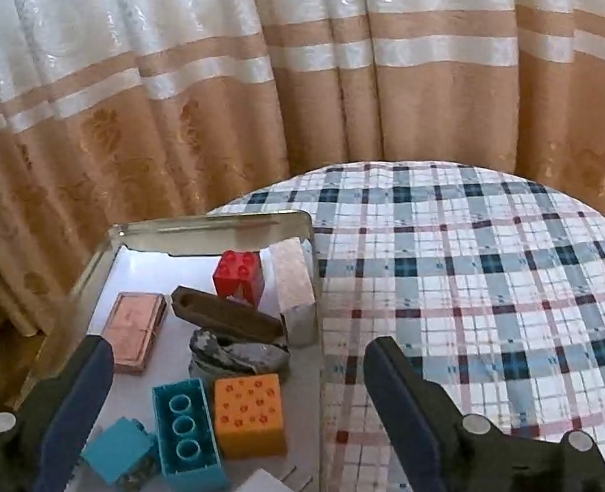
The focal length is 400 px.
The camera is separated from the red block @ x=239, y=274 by 11.9 in.
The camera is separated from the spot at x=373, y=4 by 15.7 in.
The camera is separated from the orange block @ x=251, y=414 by 8.2 in.
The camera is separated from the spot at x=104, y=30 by 20.4 in.
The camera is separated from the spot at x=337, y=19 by 16.7 in.
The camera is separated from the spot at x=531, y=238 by 13.7 in.
